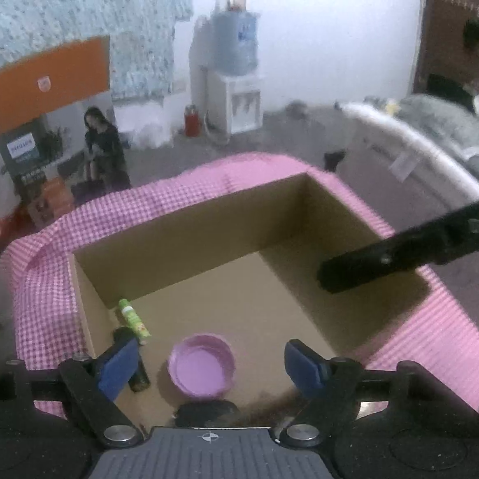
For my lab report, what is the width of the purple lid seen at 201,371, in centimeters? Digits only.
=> 7.2
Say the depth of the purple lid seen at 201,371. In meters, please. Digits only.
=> 0.319
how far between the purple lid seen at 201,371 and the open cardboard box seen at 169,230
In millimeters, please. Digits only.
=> 161
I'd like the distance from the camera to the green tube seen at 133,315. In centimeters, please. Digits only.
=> 36.2
